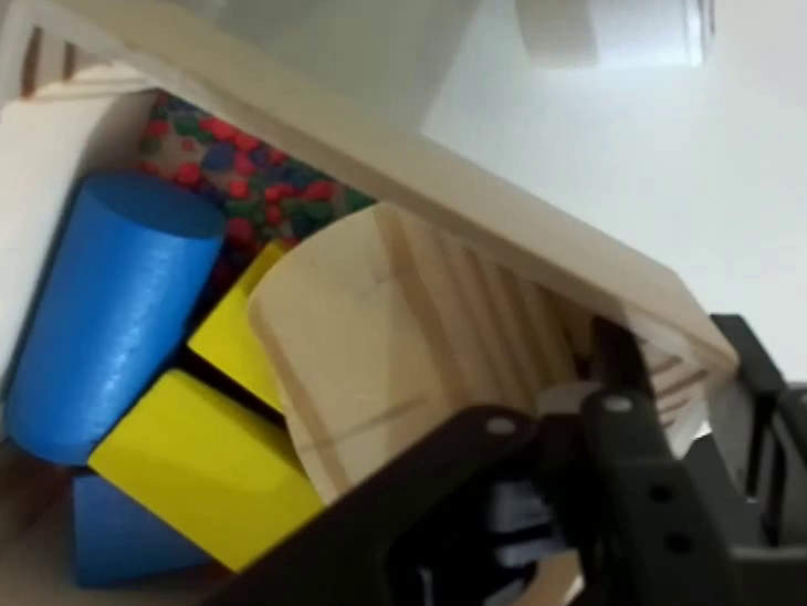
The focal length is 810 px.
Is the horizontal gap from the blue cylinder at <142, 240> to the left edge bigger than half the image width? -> no
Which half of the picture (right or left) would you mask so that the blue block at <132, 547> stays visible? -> right
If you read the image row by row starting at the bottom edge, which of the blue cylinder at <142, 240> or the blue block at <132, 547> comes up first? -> the blue block
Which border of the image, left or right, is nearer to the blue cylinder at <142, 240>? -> left
